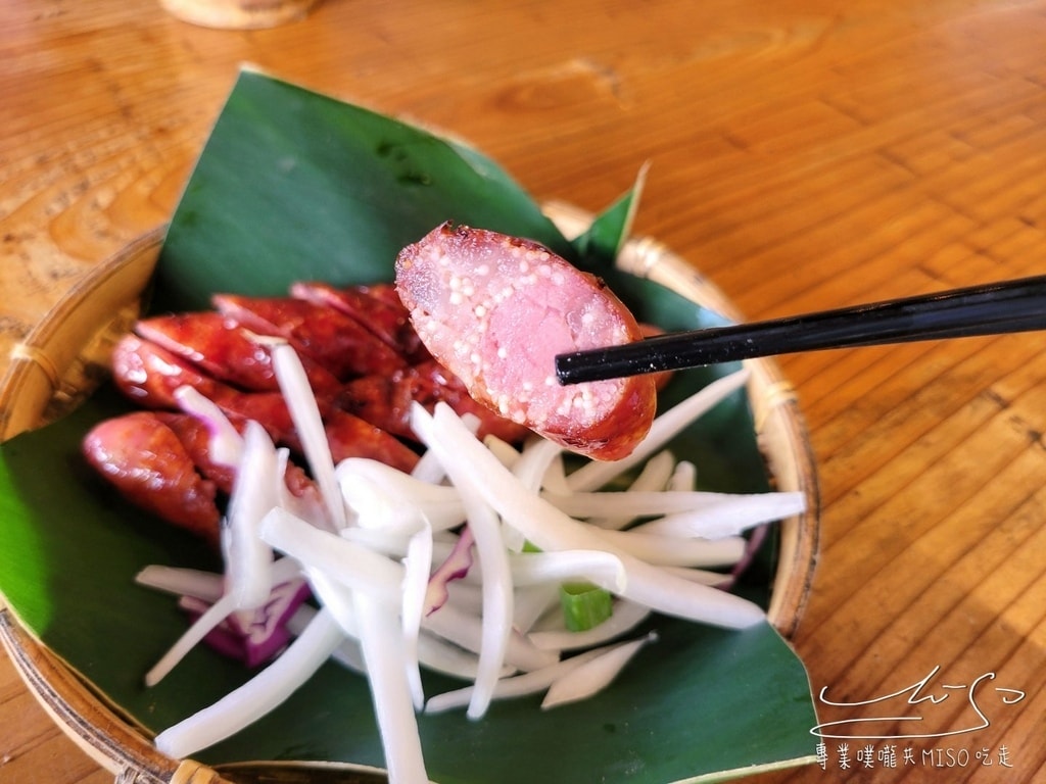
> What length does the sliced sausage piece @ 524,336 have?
4.6 centimetres.
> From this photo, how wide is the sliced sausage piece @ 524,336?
2.5 centimetres.
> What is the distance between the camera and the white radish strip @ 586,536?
17.9 centimetres.
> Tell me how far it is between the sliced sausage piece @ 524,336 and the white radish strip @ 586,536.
4.3 centimetres.
